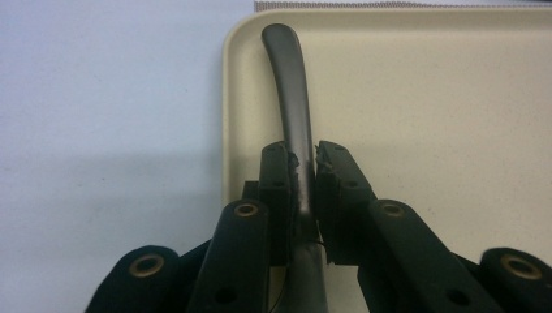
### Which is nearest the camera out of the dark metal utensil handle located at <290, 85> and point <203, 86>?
The dark metal utensil handle located at <290, 85> is nearer the lens.

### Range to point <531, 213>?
It's 12.3 centimetres away.

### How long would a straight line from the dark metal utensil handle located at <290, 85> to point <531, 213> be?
Roughly 11.9 centimetres in a straight line.

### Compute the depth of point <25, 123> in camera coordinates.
13.4 centimetres.

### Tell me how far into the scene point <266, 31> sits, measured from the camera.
Close to 14.2 centimetres.

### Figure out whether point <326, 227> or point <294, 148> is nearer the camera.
Point <326, 227>.

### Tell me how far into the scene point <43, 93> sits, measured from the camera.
Roughly 14.3 centimetres from the viewpoint.

